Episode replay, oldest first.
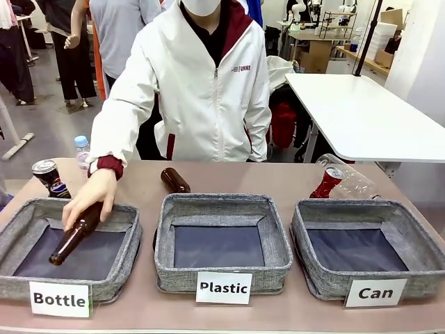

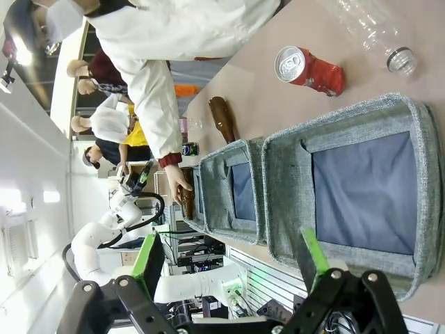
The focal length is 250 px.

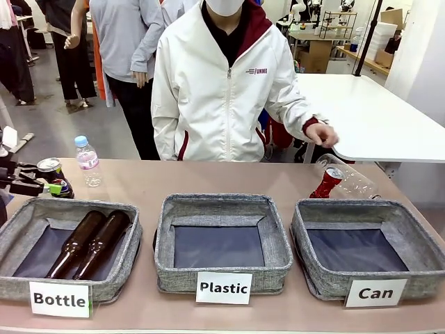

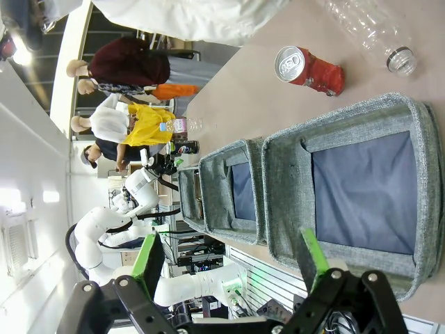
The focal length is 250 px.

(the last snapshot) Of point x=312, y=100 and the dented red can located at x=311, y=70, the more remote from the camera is point x=312, y=100.
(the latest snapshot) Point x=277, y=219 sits 443 mm from the camera.
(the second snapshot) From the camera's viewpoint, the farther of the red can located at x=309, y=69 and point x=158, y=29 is point x=158, y=29.
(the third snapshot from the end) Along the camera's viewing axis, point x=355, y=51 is 330 mm out.
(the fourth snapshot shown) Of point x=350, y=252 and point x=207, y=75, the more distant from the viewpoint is point x=207, y=75.
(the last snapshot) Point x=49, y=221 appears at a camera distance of 3416 mm.
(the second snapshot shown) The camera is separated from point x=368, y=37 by 302 mm.
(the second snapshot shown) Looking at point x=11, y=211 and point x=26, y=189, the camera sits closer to point x=11, y=211.
